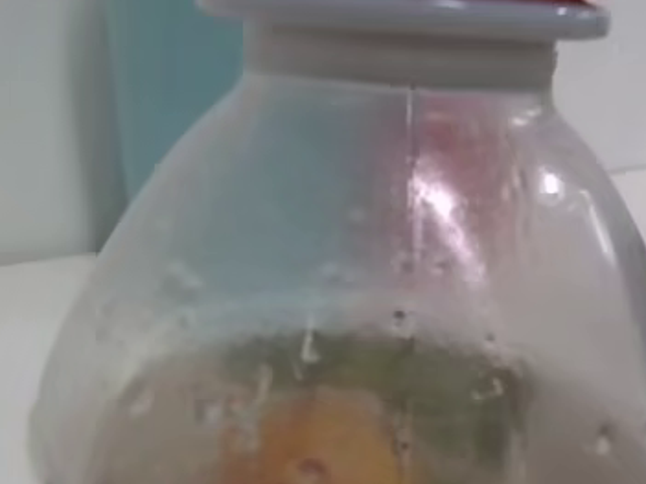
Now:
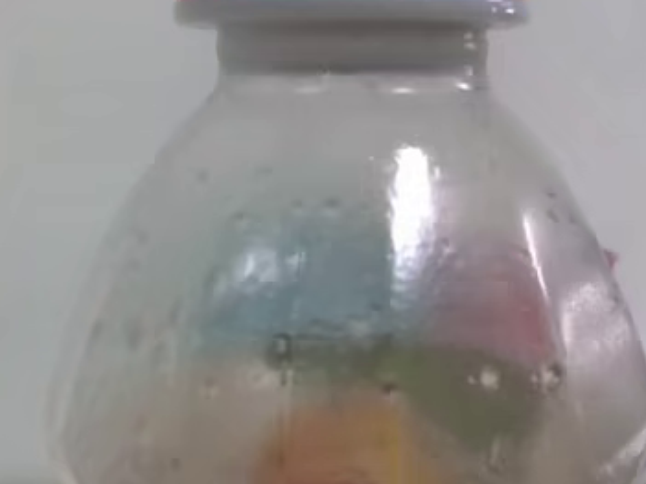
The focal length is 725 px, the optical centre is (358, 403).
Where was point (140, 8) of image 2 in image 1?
out of view
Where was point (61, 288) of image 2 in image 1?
out of view
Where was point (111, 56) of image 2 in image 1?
out of view
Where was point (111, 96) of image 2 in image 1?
out of view
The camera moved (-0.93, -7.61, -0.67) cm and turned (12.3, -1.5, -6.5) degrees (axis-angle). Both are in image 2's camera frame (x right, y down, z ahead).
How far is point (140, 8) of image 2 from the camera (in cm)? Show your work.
In image 1: out of view, so can't triangulate
Depth ≈ 44.6 cm
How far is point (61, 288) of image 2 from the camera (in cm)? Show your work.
In image 1: out of view, so can't triangulate
Depth ≈ 48.2 cm
